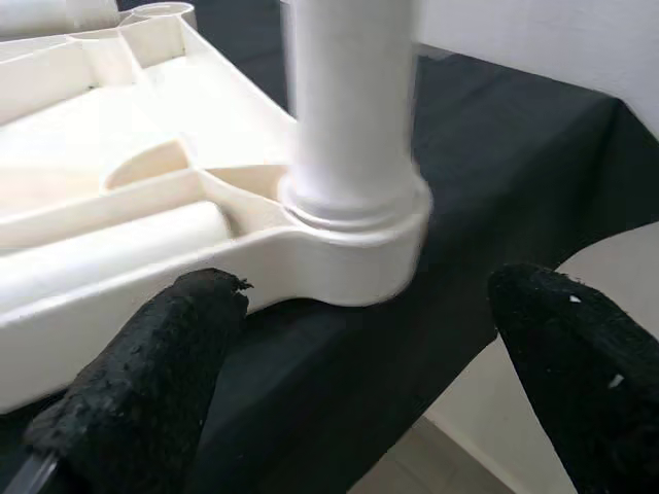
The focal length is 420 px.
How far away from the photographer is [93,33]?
14.90 inches

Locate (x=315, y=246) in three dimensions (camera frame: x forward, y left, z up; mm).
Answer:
(164, 7, 1)

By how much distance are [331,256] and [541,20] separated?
1.024ft

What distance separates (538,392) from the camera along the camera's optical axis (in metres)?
0.081

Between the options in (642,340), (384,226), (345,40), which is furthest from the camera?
(384,226)

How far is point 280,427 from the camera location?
168 mm

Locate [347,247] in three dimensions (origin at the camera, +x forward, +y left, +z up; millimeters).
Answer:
(162, -5, 0)

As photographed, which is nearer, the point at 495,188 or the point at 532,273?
the point at 532,273

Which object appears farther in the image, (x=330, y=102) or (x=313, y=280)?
(x=313, y=280)

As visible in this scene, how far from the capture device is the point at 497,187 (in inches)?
10.37

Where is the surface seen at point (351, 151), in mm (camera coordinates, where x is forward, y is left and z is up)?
(147, -6, 34)

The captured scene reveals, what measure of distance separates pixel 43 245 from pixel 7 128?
19.4 centimetres

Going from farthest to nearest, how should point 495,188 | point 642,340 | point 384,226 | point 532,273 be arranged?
point 495,188
point 384,226
point 532,273
point 642,340

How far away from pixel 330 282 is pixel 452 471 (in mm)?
800

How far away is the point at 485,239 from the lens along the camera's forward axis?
253 millimetres

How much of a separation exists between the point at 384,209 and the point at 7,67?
36.7 centimetres

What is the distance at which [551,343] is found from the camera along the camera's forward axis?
7.5 centimetres

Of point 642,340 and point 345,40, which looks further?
point 345,40

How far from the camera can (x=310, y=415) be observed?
181mm

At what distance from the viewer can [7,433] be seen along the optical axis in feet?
0.458

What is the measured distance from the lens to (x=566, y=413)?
7.2 centimetres

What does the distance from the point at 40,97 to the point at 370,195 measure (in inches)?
13.24

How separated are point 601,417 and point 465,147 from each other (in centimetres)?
24.8
